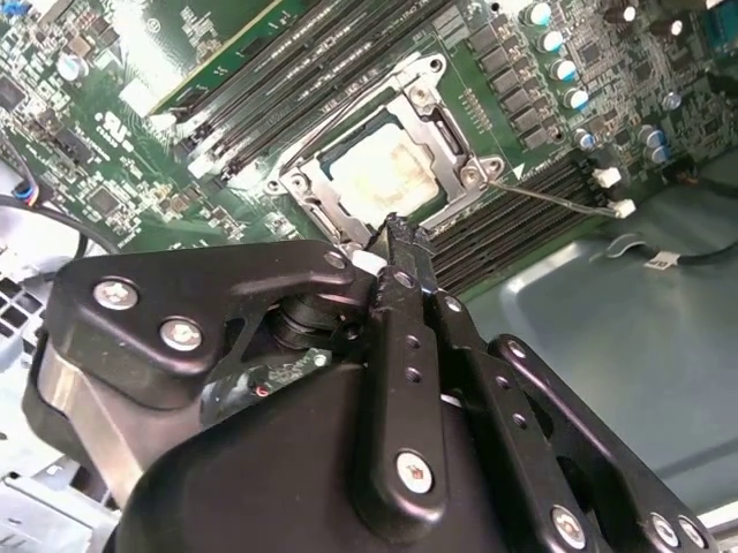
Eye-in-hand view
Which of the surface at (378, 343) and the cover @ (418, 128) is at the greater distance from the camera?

Of the surface at (378, 343) and the cover @ (418, 128), the one sitting further away is the cover @ (418, 128).

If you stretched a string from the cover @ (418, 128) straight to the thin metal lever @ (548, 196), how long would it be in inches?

The thin metal lever @ (548, 196) lies at a distance from the cover @ (418, 128) of about 3.0 inches.

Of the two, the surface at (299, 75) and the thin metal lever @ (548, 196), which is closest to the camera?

Between the surface at (299, 75) and the thin metal lever @ (548, 196), the one closer to the camera is the surface at (299, 75).

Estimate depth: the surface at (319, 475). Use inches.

The z-distance from the camera to the surface at (319, 475) is 2.5 inches.

